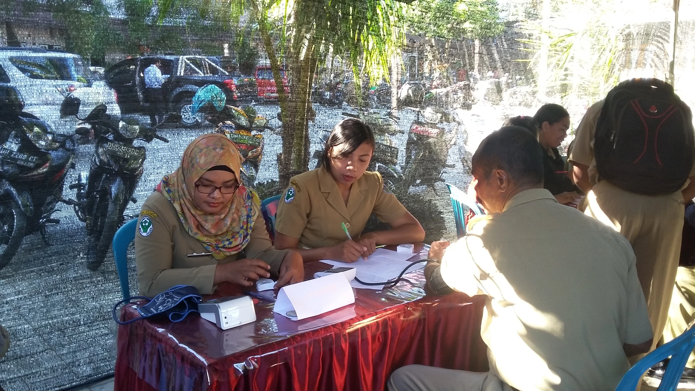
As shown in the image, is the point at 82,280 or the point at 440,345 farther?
the point at 82,280

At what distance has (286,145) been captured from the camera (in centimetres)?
292

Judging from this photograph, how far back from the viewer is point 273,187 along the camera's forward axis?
9.54ft

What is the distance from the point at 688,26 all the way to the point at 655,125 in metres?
3.50

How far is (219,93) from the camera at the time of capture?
2570 millimetres

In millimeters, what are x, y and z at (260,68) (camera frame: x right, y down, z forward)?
(-476, -695, 2721)

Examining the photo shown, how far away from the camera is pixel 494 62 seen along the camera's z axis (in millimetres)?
4023

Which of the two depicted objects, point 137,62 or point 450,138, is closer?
point 137,62

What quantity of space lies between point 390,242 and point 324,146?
0.86 meters

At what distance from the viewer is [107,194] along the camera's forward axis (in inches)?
92.0

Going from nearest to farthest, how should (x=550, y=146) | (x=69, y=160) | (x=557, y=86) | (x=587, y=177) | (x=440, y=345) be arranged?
1. (x=440, y=345)
2. (x=69, y=160)
3. (x=587, y=177)
4. (x=550, y=146)
5. (x=557, y=86)

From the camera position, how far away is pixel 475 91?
3.95 metres

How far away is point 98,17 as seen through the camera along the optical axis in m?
2.21

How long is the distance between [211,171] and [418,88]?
2125 millimetres

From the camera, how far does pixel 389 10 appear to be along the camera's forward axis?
3320 millimetres

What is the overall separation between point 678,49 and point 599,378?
4846 millimetres

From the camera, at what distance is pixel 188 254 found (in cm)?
191

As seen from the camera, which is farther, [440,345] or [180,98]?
[180,98]

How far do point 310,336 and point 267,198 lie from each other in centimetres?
156

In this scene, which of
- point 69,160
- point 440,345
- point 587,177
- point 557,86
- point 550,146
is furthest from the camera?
point 557,86

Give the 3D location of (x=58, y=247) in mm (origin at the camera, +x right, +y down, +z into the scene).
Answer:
(-1300, 235, 2240)

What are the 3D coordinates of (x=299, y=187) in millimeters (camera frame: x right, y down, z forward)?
(-237, -42, 2463)

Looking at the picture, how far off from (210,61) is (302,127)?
2.23ft
